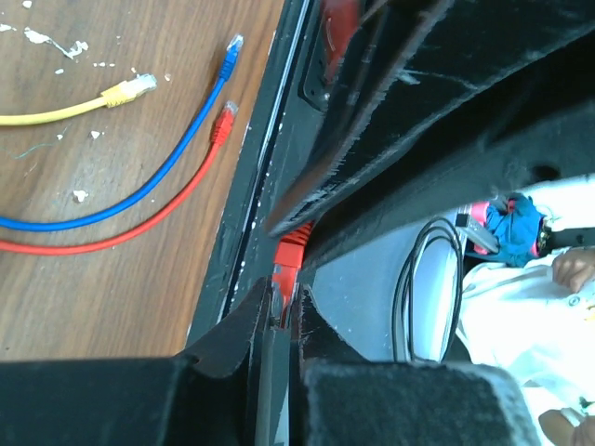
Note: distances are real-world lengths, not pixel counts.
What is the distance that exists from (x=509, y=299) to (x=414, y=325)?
0.465 metres

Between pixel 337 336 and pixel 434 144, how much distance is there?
5.3 cm

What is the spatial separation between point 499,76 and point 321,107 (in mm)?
393

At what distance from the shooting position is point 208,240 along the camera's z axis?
1.145ft

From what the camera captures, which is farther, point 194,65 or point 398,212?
point 194,65

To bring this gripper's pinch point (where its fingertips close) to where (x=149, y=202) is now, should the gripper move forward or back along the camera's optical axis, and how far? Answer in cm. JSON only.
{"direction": "forward", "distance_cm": 15.6}

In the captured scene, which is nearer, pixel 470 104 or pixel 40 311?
pixel 470 104

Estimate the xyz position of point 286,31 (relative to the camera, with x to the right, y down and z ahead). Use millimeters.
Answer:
(-19, -219, 405)

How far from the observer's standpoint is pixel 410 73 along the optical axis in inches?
2.89

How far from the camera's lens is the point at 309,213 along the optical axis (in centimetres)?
11.3

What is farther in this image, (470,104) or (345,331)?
(345,331)

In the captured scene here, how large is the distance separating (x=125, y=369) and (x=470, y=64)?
73 millimetres

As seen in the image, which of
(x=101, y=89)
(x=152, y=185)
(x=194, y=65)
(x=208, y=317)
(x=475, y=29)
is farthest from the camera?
(x=208, y=317)

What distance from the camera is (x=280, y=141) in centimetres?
40.5

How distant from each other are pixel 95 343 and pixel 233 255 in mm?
144

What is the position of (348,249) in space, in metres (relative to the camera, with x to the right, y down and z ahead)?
(0.015, 0.008, 0.118)

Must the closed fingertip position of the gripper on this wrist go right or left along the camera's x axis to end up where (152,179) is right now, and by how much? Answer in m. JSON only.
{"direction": "left", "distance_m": 0.119}

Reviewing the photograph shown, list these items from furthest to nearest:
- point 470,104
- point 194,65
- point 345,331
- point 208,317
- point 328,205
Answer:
point 345,331
point 208,317
point 194,65
point 328,205
point 470,104

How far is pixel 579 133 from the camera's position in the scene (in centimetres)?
7.0

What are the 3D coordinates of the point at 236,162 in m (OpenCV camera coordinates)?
(-0.068, -0.064, 0.366)

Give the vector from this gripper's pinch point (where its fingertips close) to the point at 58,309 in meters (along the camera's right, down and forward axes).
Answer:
(-0.171, 0.037, 0.113)

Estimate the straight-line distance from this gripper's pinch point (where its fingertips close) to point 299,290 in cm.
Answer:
2.5

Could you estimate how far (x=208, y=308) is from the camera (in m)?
0.356

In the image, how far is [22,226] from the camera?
0.239 meters

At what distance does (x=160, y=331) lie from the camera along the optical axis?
319 millimetres

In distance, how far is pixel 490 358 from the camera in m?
0.987

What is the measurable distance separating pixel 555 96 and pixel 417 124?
0.086 feet
